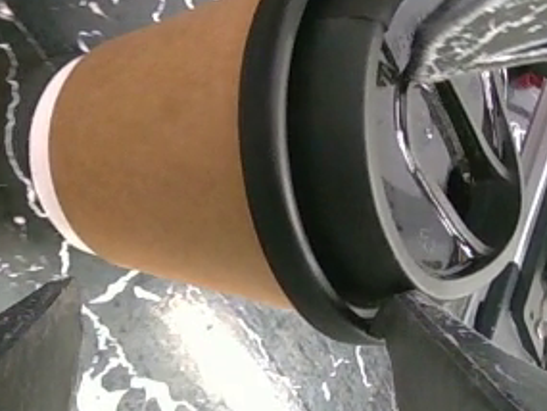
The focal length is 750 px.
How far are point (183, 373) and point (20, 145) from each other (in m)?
0.095

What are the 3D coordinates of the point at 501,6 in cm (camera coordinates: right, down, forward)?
(4.0, -3.5, 13.3)

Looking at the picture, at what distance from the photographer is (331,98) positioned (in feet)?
0.479

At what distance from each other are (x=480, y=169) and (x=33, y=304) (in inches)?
4.49

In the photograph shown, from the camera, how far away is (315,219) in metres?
0.148

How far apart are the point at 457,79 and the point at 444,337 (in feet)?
0.271

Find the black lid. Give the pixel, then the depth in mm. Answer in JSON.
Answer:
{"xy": [294, 154], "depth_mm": 146}

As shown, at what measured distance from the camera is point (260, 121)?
141 mm

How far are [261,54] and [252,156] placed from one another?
0.064 feet

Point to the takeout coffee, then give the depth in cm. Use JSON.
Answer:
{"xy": [146, 154], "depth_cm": 16.0}

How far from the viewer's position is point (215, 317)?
26.0cm

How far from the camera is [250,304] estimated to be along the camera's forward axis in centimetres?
27.5

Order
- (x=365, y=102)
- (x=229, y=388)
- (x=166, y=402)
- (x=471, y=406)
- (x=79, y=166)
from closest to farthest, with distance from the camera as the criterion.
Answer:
(x=471, y=406), (x=365, y=102), (x=79, y=166), (x=166, y=402), (x=229, y=388)

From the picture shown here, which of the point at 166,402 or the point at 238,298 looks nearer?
the point at 166,402

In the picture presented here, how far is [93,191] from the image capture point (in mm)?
177

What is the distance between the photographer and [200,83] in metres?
0.152

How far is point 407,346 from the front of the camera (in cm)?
13.7

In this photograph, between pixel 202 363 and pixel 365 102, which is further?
pixel 202 363

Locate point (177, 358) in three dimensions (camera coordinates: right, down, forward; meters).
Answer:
(-0.032, 0.050, 0.245)
